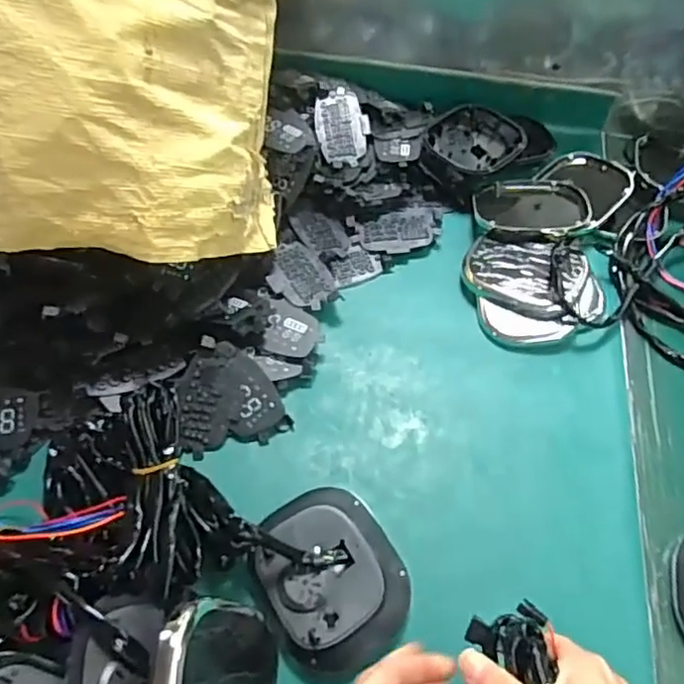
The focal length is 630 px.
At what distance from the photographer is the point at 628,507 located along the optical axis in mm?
612

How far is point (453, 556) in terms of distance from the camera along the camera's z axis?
0.57 meters

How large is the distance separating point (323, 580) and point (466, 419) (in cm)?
21.4

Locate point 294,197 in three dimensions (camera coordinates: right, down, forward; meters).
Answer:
(-0.059, -0.184, 0.795)

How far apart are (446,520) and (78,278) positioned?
0.41 metres

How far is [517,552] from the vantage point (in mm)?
566

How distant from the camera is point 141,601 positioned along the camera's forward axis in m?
0.52

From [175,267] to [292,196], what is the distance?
222 millimetres

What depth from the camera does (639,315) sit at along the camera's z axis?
28.77 inches

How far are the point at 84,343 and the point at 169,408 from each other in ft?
0.51

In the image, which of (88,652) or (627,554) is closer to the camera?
(88,652)

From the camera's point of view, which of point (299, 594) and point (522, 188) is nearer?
point (299, 594)

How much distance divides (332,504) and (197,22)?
18.15 inches

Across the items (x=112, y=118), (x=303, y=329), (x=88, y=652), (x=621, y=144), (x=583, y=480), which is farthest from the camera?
(x=621, y=144)

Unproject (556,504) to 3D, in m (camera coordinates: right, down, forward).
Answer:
(0.202, 0.152, 0.594)

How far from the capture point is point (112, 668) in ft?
1.58

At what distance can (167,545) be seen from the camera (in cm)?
51.7

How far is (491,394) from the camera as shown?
66.9 cm

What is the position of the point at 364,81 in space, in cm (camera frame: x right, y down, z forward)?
(3.4, -39.1, 92.2)

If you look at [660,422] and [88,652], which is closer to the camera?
[88,652]

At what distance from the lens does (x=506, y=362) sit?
2.279 ft

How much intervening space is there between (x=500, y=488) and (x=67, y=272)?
45.6 cm

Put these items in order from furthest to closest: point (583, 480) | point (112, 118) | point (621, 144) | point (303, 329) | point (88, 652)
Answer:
point (621, 144)
point (303, 329)
point (583, 480)
point (112, 118)
point (88, 652)
